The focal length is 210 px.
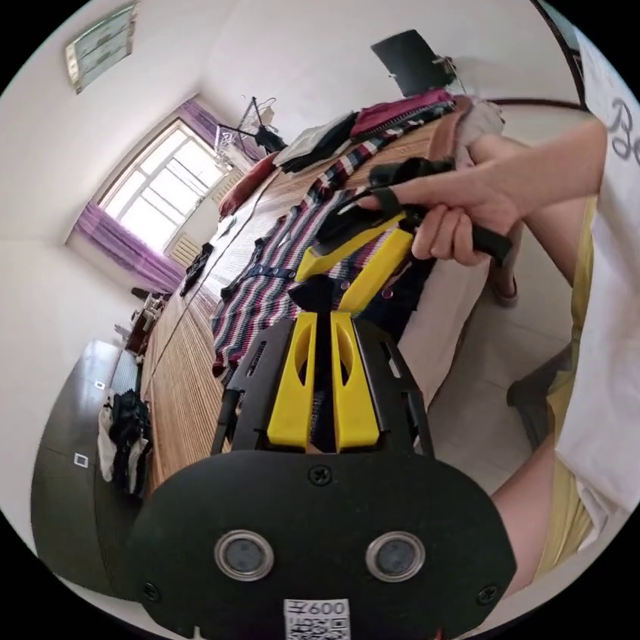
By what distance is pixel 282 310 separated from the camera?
0.63 metres

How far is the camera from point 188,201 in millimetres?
4239

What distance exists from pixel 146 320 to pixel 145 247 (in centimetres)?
254.5

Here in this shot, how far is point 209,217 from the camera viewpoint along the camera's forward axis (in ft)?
15.11

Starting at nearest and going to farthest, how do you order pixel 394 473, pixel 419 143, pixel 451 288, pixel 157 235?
pixel 394 473, pixel 451 288, pixel 419 143, pixel 157 235

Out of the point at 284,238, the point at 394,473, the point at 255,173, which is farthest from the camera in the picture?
the point at 255,173

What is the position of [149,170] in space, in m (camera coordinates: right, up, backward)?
(-4.085, 3.539, -3.288)

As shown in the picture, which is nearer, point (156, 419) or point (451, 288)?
point (451, 288)

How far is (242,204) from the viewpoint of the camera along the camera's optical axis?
193.4 centimetres

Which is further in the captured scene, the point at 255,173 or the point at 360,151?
the point at 255,173

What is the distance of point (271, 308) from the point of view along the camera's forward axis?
0.68m

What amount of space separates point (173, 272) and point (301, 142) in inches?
182.28

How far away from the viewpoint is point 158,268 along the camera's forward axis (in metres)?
4.00

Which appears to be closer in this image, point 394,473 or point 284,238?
point 394,473

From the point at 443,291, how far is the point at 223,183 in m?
5.91

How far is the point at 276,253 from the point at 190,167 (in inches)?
219.30

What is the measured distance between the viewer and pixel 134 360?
2.12 meters

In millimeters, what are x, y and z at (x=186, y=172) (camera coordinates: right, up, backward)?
(-3331, 3650, -3897)

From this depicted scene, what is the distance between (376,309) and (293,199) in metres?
0.93

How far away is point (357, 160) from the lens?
749mm

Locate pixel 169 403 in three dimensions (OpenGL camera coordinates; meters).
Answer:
(-0.773, -0.436, -0.889)

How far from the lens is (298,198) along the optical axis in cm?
102.0

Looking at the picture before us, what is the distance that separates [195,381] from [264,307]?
0.47 m
